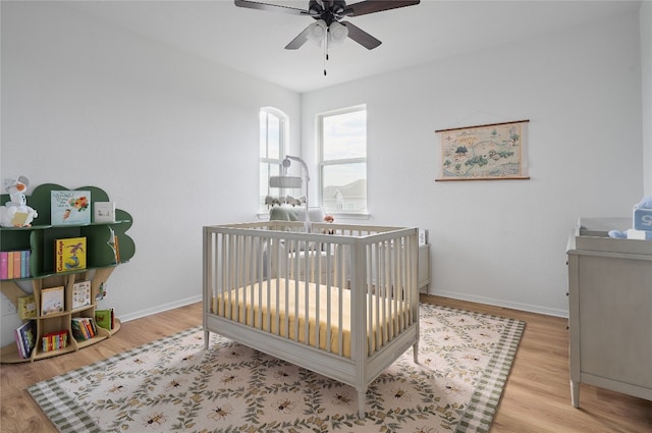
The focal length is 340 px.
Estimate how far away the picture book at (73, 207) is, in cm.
252.7
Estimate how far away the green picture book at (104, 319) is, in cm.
269.1
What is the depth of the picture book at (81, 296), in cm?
253.1
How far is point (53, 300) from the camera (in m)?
2.379
